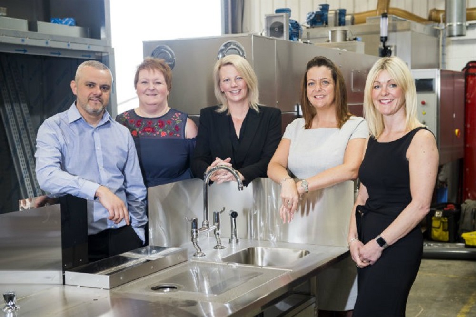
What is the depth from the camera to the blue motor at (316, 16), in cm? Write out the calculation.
Opposite edges: (306, 15), (328, 15)
True size across the view ≈ 24.0 cm
Size in the image = 328 - 306 = 22 px
Focal length ≈ 630 px
Depth = focal length * true size / size in the image = 630 * 24.0 / 22 = 687.3 cm
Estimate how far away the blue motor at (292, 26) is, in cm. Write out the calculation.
Opposite edges: (280, 7), (298, 41)
True size across the view ≈ 27.7 cm
Size in the image = sqrt((298 - 280)^2 + (41 - 7)^2) = 38 px
Depth = focal length * true size / size in the image = 630 * 27.7 / 38 = 459.2 cm
